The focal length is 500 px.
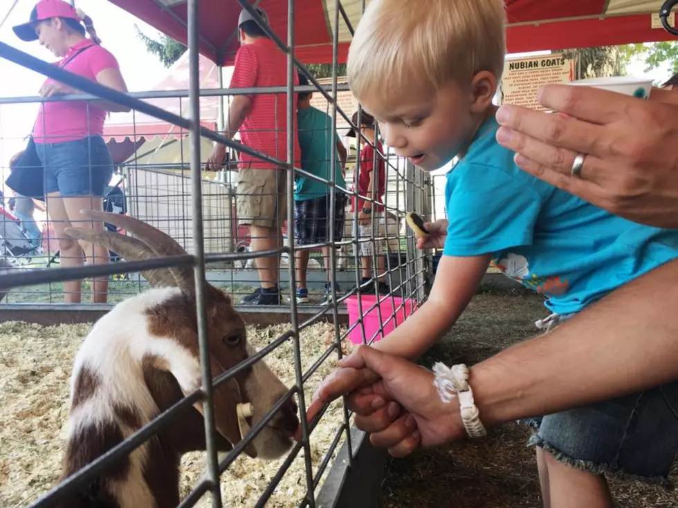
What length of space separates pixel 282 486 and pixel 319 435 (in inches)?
12.2

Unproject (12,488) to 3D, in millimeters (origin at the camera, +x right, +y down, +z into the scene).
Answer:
(-986, 709, 1510)

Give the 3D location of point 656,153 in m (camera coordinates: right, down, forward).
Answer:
(0.43, -0.14, 0.68)

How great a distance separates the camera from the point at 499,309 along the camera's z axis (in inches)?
173

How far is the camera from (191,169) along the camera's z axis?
1.94ft

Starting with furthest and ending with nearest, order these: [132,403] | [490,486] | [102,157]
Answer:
[102,157], [490,486], [132,403]

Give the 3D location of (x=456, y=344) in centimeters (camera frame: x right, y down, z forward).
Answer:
(70, 54, 300)

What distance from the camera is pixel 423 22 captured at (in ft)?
3.09

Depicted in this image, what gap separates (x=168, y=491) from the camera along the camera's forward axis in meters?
1.09

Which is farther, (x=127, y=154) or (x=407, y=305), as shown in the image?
(x=127, y=154)

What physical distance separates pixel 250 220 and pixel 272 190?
0.77ft

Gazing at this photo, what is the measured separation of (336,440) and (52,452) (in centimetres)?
112

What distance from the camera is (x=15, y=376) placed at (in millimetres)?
2361

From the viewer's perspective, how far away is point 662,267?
0.89 meters

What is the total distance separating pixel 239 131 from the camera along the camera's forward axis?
2746mm

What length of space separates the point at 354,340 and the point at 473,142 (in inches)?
71.0

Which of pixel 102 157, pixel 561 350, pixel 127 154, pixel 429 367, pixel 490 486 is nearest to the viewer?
pixel 561 350

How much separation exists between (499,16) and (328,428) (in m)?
1.39

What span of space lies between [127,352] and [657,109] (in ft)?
3.47

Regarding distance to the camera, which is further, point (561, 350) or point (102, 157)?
point (102, 157)

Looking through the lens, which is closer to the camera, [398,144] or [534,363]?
[534,363]

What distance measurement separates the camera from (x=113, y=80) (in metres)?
2.52

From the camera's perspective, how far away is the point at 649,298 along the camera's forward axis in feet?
2.77
